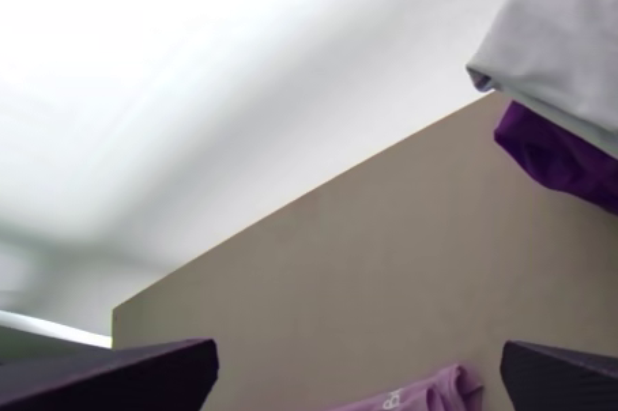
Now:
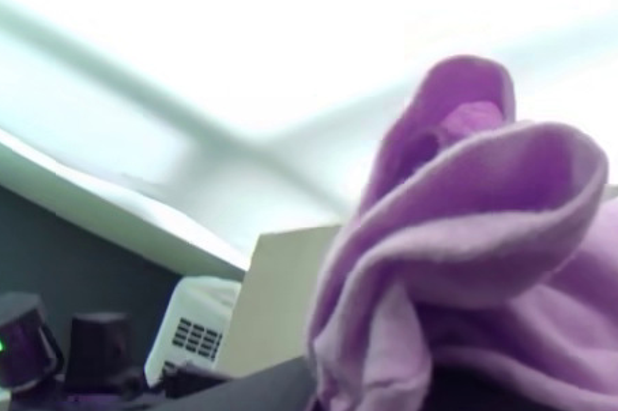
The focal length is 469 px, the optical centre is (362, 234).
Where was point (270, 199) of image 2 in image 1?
[113, 281]
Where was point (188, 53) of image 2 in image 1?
[4, 166]
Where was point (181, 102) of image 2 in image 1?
[11, 210]
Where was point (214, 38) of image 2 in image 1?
[20, 148]
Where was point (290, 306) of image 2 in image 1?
hidden
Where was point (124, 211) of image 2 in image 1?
out of view
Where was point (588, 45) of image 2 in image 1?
[304, 65]
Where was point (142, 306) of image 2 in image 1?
out of view
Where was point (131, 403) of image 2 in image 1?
out of view
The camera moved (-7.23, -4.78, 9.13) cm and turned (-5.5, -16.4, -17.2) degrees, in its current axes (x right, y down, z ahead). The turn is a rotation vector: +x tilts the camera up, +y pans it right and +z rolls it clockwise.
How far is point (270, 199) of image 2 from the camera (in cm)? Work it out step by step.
In image 1: (113, 281)
Lens distortion: too large to triangulate
Depth by eye ~ 89.9 cm
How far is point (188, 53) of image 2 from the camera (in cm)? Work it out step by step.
In image 1: (4, 166)
Lens distortion: too large to triangulate
Depth by eye ~ 52.7 cm
